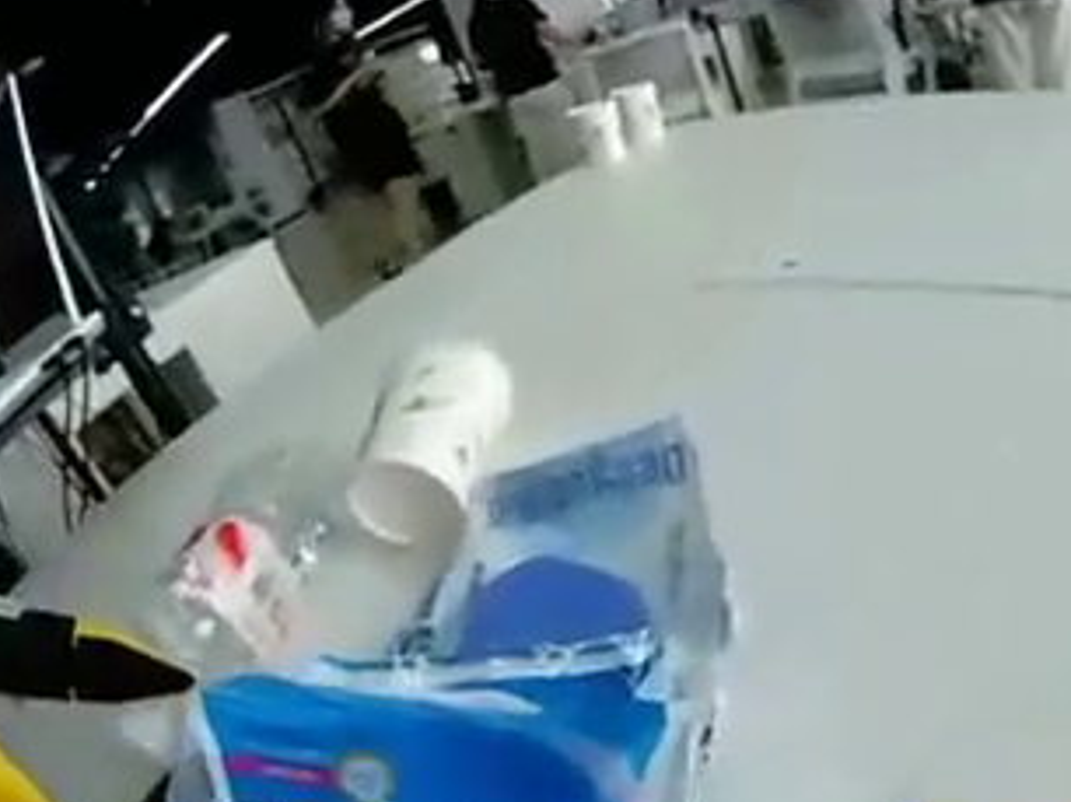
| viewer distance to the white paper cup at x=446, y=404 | 32.4 cm |
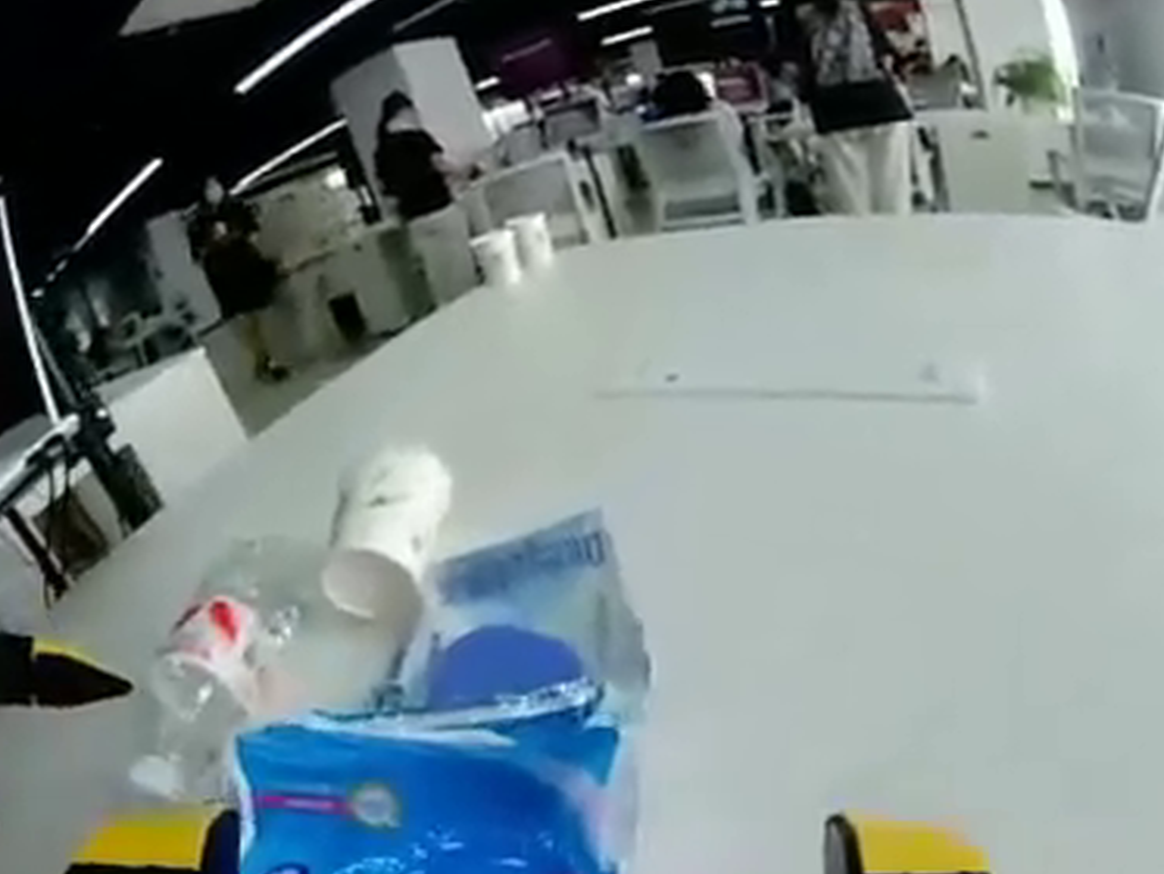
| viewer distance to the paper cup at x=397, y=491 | 35.4 cm |
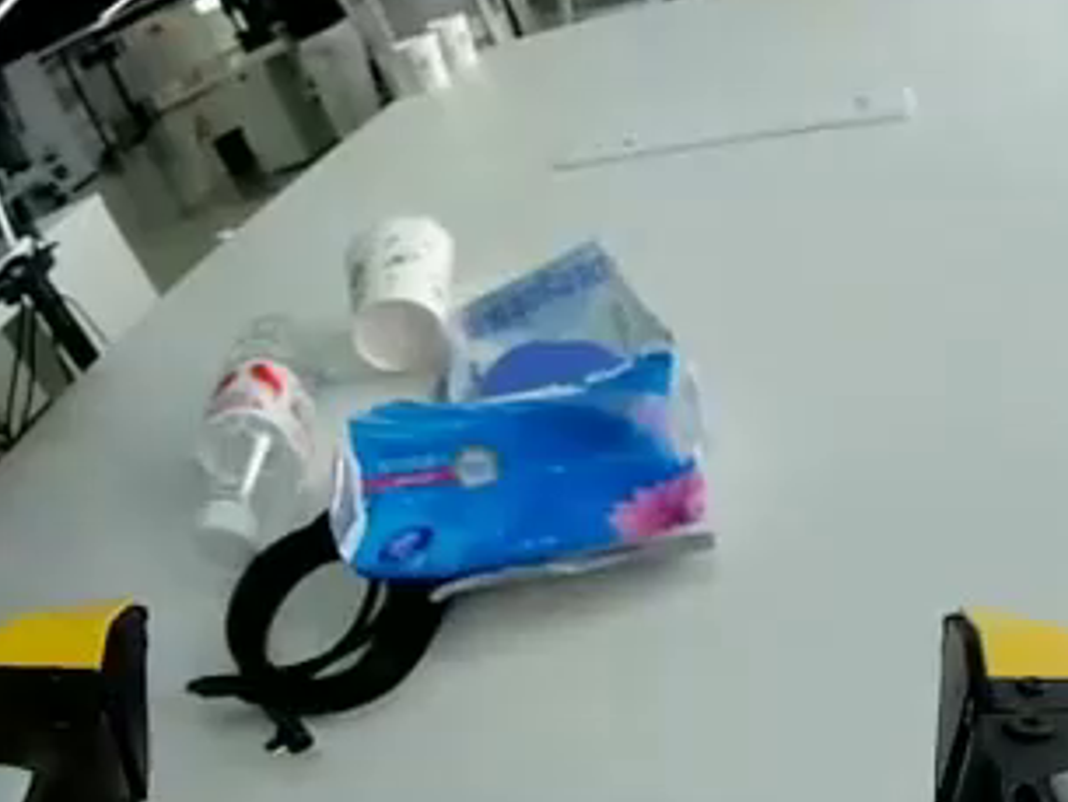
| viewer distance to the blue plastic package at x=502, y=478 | 27.7 cm |
